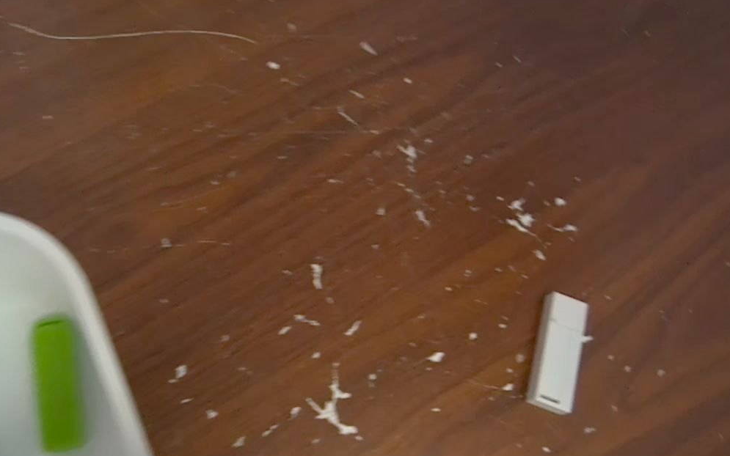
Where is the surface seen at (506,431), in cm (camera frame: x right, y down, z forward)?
(6.7, 9.5, 26.1)

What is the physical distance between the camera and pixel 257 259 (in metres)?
0.253

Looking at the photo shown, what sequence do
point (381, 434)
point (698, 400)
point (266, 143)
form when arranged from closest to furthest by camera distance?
point (381, 434) < point (266, 143) < point (698, 400)

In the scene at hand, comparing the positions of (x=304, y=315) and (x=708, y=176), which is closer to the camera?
(x=304, y=315)

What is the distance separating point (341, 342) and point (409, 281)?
4.9 cm

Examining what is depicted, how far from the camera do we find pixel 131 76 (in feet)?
0.884

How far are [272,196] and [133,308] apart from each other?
3.67 inches

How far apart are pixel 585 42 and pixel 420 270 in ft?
0.615

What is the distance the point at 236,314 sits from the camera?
0.782 feet

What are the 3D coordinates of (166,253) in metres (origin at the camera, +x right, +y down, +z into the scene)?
(-0.101, 0.012, 0.238)

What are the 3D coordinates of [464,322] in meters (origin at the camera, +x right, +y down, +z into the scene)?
(0.048, 0.048, 0.275)

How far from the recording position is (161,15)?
29.0cm

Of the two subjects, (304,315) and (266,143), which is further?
(266,143)

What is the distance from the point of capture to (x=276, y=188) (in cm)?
27.1

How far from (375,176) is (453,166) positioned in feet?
0.151

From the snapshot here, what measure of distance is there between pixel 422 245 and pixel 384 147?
0.057 meters

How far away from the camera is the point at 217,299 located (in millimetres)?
238

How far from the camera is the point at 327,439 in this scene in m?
0.230

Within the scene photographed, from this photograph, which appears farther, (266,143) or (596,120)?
(596,120)

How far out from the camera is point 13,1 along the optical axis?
0.264 metres

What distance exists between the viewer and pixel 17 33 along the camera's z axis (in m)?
0.258

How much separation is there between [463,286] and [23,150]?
245 mm

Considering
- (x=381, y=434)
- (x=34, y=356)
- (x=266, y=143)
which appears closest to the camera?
(x=34, y=356)
